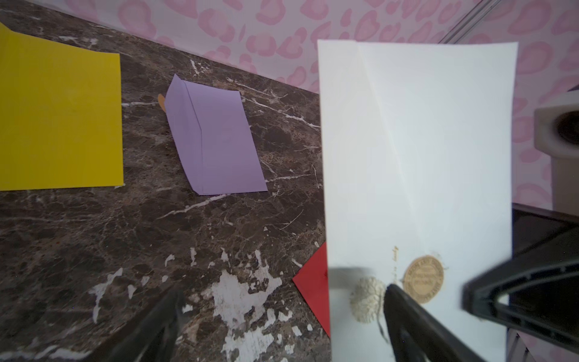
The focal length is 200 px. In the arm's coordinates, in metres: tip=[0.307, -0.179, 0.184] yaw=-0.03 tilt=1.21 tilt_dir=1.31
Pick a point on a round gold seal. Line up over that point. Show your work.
Round gold seal: at (423, 280)
Spot straight below the gripper: (196, 327)
Gap right in the picture ≈ 0.067 m
Gap up in the picture ≈ 0.008 m
Picture right, in the arm's axes = (cos(yaw), sin(yaw)) = (cos(-0.03), sin(-0.03)) = (1.000, -0.030)
Picture up, in the arm's axes = (-sin(yaw), cos(yaw)) = (0.030, 1.000)
Move = gap right × picture right + gap up × picture up = 0.067 × (1.000, -0.030) + 0.008 × (0.030, 1.000) = (0.067, 0.006) m
Target = tip + move = (0.307, -0.179) + (0.067, 0.006) = (0.374, -0.173) m
Length of the move = √(0.067² + 0.006²) = 0.067 m
Already lined up (within 0.02 m)? 0.067 ≥ 0.02, so no
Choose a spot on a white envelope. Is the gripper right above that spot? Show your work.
White envelope: at (416, 141)
Spot straight below the gripper: (196, 327)
Gap right in the picture ≈ 0.035 m
Gap up in the picture ≈ 0.055 m
Picture right, in the arm's axes = (cos(yaw), sin(yaw)) = (cos(-0.03), sin(-0.03)) = (1.000, -0.030)
Picture up, in the arm's axes = (-sin(yaw), cos(yaw)) = (0.030, 1.000)
Move = gap right × picture right + gap up × picture up = 0.035 × (1.000, -0.030) + 0.055 × (0.030, 1.000) = (0.037, 0.054) m
Target = tip + move = (0.307, -0.179) + (0.037, 0.054) = (0.344, -0.125) m
Length of the move = √(0.037² + 0.054²) = 0.065 m
Lined up (within 0.02 m)? 0.065 ≥ 0.02, so no
